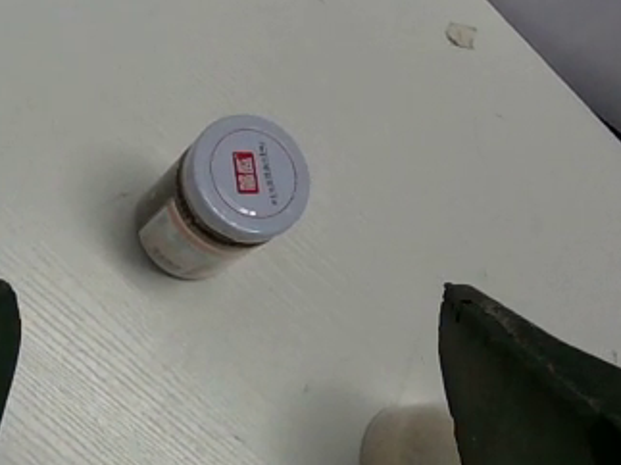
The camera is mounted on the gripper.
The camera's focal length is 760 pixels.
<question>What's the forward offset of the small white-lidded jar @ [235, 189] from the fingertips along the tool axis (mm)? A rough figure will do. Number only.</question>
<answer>149</answer>
